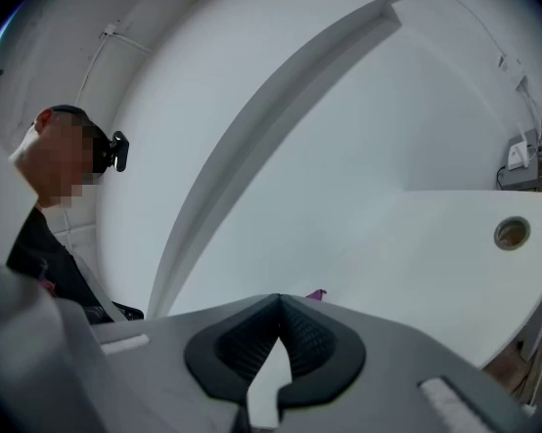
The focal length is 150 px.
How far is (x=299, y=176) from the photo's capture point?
0.61 m

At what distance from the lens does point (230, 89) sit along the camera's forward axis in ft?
1.66

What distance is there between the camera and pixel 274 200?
662 millimetres

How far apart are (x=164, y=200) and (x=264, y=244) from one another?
1.913ft

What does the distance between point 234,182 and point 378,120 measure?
710 mm

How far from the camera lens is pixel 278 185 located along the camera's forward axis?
2.122 ft

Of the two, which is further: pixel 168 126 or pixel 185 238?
pixel 185 238

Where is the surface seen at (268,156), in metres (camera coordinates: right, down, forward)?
(-0.013, -0.269, 0.644)

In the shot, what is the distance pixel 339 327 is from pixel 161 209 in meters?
0.93

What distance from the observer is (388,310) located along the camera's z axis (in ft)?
0.69

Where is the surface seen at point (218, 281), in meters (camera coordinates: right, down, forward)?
(-0.325, 0.399, 0.841)

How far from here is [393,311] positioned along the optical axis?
7.85 inches

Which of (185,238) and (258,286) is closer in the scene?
(258,286)

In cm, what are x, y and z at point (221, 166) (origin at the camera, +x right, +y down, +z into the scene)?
(-23.5, -23.6, 67.2)

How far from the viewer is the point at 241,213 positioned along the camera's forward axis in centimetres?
72.3

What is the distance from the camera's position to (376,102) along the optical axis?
1.499ft

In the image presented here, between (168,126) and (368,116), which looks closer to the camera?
(368,116)

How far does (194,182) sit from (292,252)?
0.54m

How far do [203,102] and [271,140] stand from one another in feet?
1.20

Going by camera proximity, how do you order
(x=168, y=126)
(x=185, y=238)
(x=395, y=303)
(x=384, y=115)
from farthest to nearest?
1. (x=185, y=238)
2. (x=168, y=126)
3. (x=384, y=115)
4. (x=395, y=303)

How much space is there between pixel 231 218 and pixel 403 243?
2.335ft

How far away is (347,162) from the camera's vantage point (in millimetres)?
542

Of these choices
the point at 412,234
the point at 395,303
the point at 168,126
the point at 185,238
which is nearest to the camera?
the point at 395,303
